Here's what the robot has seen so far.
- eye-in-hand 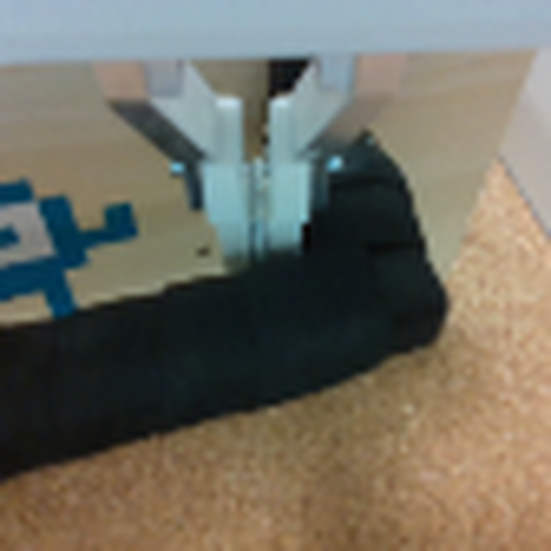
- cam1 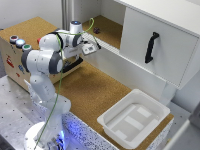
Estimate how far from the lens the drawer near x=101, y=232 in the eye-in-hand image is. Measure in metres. 0.176 metres
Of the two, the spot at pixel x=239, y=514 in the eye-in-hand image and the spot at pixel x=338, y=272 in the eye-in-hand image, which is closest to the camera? The spot at pixel x=338, y=272 in the eye-in-hand image
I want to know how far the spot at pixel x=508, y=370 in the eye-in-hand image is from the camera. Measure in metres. 0.302 metres
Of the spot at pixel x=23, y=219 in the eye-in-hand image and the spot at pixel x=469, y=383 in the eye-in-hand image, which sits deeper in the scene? The spot at pixel x=469, y=383 in the eye-in-hand image
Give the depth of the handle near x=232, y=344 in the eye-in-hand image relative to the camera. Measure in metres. 0.152 metres
